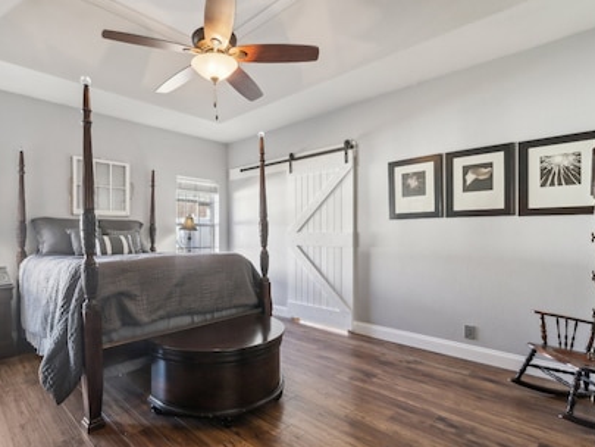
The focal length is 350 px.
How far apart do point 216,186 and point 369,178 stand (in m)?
2.65

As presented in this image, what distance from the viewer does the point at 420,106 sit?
12.4 feet

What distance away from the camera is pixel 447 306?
356 cm

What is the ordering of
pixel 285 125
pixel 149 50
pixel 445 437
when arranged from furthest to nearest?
pixel 285 125 > pixel 149 50 > pixel 445 437

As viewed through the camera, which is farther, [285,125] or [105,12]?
[285,125]

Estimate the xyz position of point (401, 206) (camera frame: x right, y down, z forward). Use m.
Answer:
(1.07, -0.17, 3.88)

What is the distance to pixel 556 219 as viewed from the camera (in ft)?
10.1

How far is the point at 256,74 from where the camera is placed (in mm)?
3658

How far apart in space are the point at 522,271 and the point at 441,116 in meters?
1.61

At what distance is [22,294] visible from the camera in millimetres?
3046

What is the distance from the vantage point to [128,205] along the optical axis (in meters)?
4.41

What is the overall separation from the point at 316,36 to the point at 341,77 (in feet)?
1.86

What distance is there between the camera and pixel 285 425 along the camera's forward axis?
6.98ft

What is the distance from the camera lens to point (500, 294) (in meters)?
3.29

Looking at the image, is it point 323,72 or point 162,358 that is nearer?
point 162,358

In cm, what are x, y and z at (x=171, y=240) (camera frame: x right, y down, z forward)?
(-190, 25, 491)

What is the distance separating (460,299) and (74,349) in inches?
129

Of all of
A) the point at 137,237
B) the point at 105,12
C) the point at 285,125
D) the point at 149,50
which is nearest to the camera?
the point at 105,12

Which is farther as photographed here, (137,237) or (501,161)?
(137,237)

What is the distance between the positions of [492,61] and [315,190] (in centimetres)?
219

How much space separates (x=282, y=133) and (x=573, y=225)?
336cm

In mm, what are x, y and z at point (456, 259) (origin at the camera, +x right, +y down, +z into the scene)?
(1482, 353, 3534)

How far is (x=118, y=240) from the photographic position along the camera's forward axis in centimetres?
367
